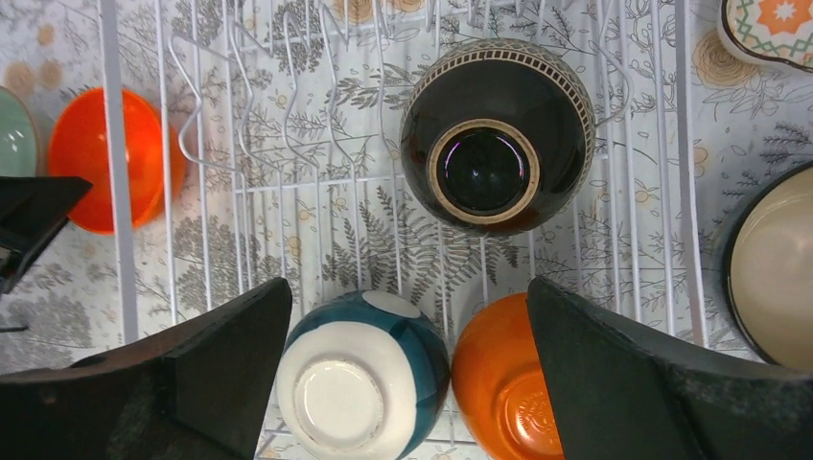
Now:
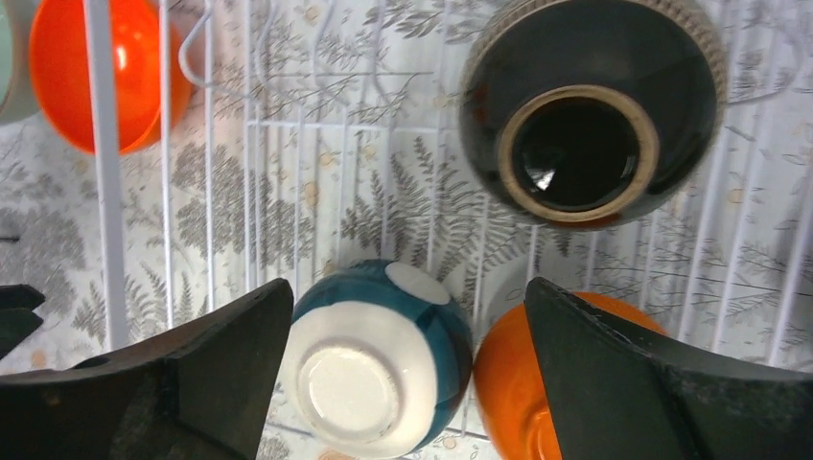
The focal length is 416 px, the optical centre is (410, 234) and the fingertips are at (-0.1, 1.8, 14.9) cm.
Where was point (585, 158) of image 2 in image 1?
[492, 171]
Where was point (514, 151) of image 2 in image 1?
[439, 174]
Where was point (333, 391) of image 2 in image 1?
[324, 400]
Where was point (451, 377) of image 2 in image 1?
[427, 378]
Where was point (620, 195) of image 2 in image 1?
[523, 195]
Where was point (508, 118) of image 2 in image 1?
[431, 149]
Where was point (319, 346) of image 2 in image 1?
[310, 362]
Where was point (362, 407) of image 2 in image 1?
[352, 412]
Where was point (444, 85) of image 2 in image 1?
[394, 142]
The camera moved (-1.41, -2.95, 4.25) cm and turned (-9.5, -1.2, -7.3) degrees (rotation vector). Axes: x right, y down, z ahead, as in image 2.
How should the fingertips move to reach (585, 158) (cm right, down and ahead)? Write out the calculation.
Same point in image 1: (492, 171)
Lens distortion: small
Without the rotation = (492, 171) rotated by (9.5, 1.2, 7.3) degrees = (517, 110)
Disparity in x = 517 - 585 = -68 px
Pixels from centre = 517 - 410 = 107 px
Depth = (focal length · move right - pixels from centre · move ahead) / disparity = (416 · (-1.41) - 107 · 4.25) / (-68) = (-586.56 - 454.75) / (-68) = -1041.31 / (-68) = 15.3 cm
Right of the camera = (x - centre x) · depth / focal length = (585 - 410) · 15.3 / 416 = 6.4 cm
Down from the camera = (y - centre y) · depth / focal length = (158 - 234) · 15.3 / 416 = -2.8 cm
Offset = (right, down, depth) - fingertips = (6.4, -2.8, 15.3) - (-0.1, 1.8, 14.9) = (6.5, -4.6, 0.4) cm
Would the fingertips close on that exact spot? no
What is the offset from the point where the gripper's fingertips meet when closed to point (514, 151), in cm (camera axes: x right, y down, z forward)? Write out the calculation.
Same point in image 1: (439, 174)
Lens distortion: small
Without the rotation = (439, 174) rotated by (9.5, 1.2, 7.3) degrees = (461, 106)
Disparity in x = 461 - 514 = -53 px
Pixels from centre = 461 - 410 = 51 px
Depth = (focal length · move right - pixels from centre · move ahead) / disparity = (416 · (-1.41) - 51 · 4.25) / (-53) = (-586.56 - 216.75) / (-53) = -803.31 / (-53) = 15.2 cm
Right of the camera = (x - centre x) · depth / focal length = (514 - 410) · 15.2 / 416 = 3.8 cm
Down from the camera = (y - centre y) · depth / focal length = (151 - 234) · 15.2 / 416 = -3.0 cm
Offset = (right, down, depth) - fingertips = (3.8, -3.0, 15.2) - (-0.1, 1.8, 14.9) = (3.9, -4.8, 0.3) cm
Would the fingertips close on that exact spot? no
